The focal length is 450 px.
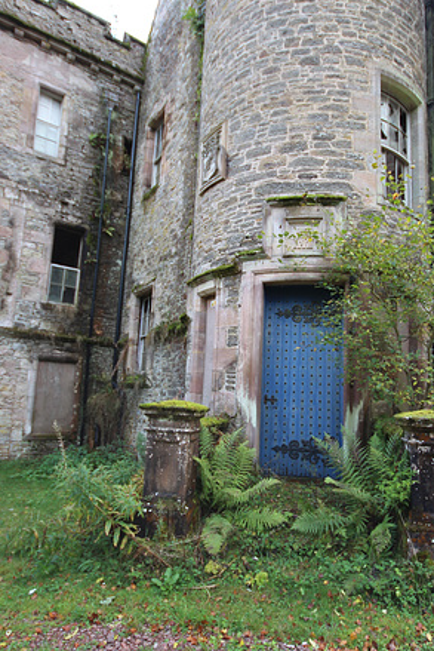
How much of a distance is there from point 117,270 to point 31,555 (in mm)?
8901

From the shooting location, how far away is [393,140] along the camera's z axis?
7.58 m

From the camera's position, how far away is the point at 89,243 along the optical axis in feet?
39.5

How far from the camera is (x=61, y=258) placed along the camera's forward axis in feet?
40.0

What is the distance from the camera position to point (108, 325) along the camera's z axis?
1205 centimetres

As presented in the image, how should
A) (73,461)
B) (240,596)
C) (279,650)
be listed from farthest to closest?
(73,461), (240,596), (279,650)

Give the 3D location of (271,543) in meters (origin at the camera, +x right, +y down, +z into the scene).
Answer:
(0.56, 2.19, 4.40)

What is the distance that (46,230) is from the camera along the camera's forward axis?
1136 centimetres

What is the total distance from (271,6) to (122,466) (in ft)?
25.9

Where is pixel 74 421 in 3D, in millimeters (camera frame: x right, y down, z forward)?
(-3439, 2358, 11080)

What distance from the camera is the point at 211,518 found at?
14.6 feet

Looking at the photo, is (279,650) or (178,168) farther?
(178,168)

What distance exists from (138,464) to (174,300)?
12.0ft

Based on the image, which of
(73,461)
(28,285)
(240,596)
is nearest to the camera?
(240,596)

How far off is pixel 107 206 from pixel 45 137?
7.17 feet

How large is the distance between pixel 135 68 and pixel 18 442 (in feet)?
35.8

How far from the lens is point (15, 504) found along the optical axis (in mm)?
6763

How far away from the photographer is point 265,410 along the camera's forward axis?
6.53 meters

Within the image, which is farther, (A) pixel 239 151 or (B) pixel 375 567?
(A) pixel 239 151

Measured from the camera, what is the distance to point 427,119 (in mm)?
8400

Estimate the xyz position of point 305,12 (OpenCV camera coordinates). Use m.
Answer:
(1.46, -5.06, 7.27)

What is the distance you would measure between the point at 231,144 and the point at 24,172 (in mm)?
6131

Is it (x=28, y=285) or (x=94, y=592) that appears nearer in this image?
(x=94, y=592)
